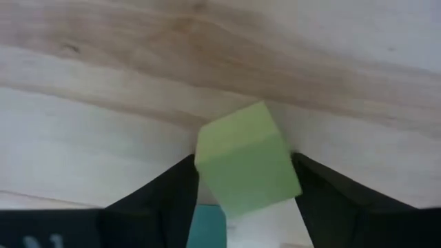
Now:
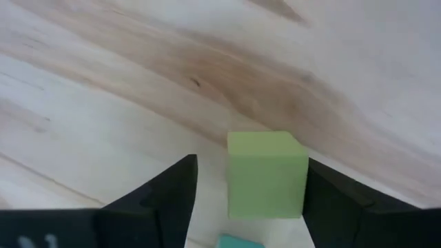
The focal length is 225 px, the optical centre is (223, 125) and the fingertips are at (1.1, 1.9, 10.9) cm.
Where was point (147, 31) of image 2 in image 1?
out of view
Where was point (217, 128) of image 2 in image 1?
[119, 95]
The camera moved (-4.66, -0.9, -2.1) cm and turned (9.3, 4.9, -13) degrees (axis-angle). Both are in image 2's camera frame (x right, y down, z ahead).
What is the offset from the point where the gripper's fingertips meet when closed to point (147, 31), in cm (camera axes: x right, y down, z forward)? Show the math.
Same point in image 1: out of view, so can't triangulate
Depth: about 10.1 cm
Right of the camera = (x - centre x) * depth / focal length = (147 - 223) * 10.1 / 225 = -3.4 cm
Down from the camera = (y - centre y) * depth / focal length = (31 - 125) * 10.1 / 225 = -4.2 cm
From the fingertips = (right, down, depth) - fingertips = (-3.4, -4.2, 10.1) - (1.1, 1.9, 10.9) = (-4.5, -6.1, -0.8) cm
Between the fingers? no
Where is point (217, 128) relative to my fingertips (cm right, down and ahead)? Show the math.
Same point in image 1: (119, 95)
Lens distortion: small
Corrected for the turn = (119, 95) rotated by (-9.3, -4.9, 13) degrees = (102, 106)
Parallax in x = 102 - 217 = -115 px
Pixels from centre = 102 - 223 = -121 px
Depth = (focal length * move right - pixels from centre * move ahead) / parallax = (225 * (-4.66) - (-121) * (-2.1)) / (-115) = (-1048.5 - 254.1) / (-115) = -1302.6 / (-115) = 11.3 cm
Right of the camera = (x - centre x) * depth / focal length = (217 - 223) * 11.3 / 225 = -0.3 cm
Down from the camera = (y - centre y) * depth / focal length = (128 - 125) * 11.3 / 225 = 0.2 cm
From the fingertips = (right, down, depth) - fingertips = (-0.3, 0.2, 11.3) - (1.1, 1.9, 10.9) = (-1.4, -1.7, 0.4) cm
Between the fingers? maybe
